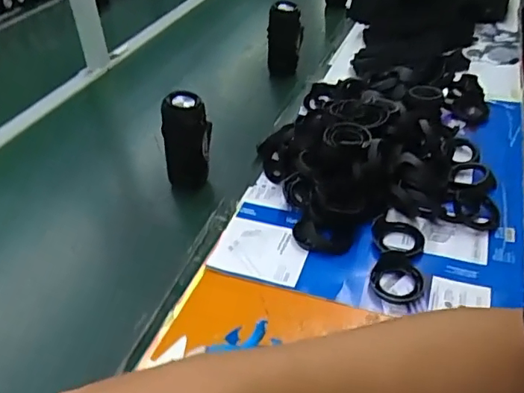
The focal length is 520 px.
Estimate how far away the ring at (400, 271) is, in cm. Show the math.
Endpoints: (369, 278), (423, 278)
True size ≈ 6.3 cm
Apparent size = 423 - 369 = 54 px
Distance from the camera = focal length * true size / apparent size = 520 * 6.3 / 54 = 60.7 cm
